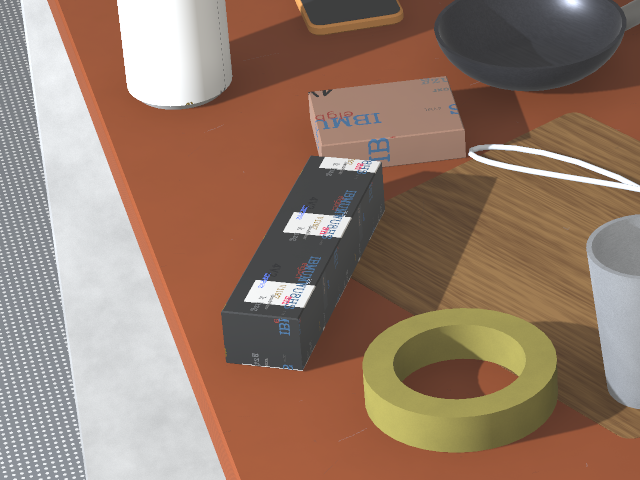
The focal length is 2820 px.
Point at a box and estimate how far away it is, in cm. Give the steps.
Location: (303, 263)
Endpoints: (262, 241), (346, 284)
Span in the image = sqrt((346 - 262)^2 + (284 - 241)^2) = 94 px
Actual span: about 5.9 cm
Depth = focal length * actual span / span in the image = 2820 * 5.9 / 94 = 177.0 cm
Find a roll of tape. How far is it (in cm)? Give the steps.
Location: (460, 416)
Endpoints: (364, 386), (556, 374)
Span in the image = sqrt((556 - 364)^2 + (386 - 374)^2) = 192 px
Actual span: about 10.9 cm
Depth = focal length * actual span / span in the image = 2820 * 10.9 / 192 = 160.1 cm
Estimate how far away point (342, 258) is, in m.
1.715
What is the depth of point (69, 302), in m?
2.407
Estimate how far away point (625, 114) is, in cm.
189.0
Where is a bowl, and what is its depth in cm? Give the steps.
Location: (529, 40)
Endpoints: (439, 45), (618, 45)
Span in the image = 618 - 439 = 179 px
Actual span: about 12.1 cm
Depth = focal length * actual span / span in the image = 2820 * 12.1 / 179 = 190.6 cm
